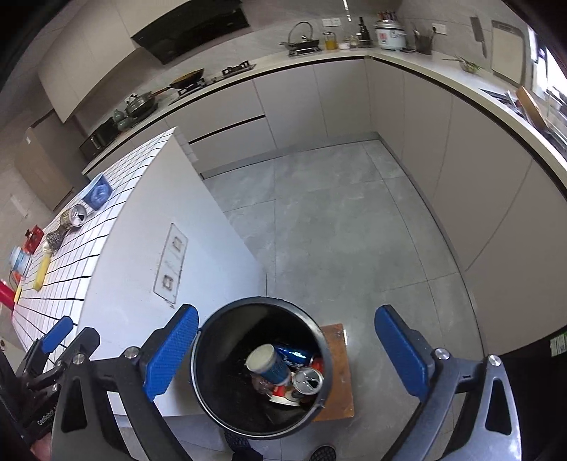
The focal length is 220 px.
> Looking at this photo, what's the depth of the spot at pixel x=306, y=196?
1.425 meters
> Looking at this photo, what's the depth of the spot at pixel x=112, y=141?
1.540 meters
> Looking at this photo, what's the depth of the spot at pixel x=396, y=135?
1.201 meters
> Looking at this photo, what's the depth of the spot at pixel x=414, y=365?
0.064 meters
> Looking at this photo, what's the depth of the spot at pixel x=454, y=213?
0.801 meters
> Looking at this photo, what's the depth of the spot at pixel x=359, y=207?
1.262 meters
